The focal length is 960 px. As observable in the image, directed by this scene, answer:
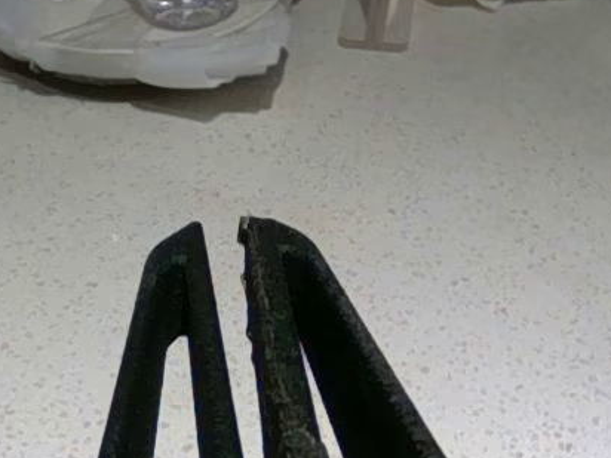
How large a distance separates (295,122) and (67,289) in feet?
0.605

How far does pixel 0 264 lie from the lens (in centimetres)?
45.7

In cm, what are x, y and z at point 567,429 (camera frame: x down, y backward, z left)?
(8.3, -40.8, -10.5)

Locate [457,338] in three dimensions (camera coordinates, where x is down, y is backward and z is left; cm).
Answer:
(5.0, -44.3, -6.6)

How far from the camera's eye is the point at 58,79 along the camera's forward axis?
59.0cm

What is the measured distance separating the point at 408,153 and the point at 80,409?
0.809 ft

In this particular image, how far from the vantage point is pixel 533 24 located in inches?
26.16

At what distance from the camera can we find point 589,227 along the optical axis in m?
0.510

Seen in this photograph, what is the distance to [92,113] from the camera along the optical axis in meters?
0.563

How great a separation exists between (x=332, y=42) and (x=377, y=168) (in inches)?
5.36

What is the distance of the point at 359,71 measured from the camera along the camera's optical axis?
61.1 cm

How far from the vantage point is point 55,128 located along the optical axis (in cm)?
55.0

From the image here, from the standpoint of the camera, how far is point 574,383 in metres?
0.429

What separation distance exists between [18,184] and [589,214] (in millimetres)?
300

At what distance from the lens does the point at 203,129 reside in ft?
1.821

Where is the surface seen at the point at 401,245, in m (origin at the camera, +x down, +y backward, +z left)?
(0.009, -0.489, -0.045)

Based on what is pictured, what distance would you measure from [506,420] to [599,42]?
1.079 ft
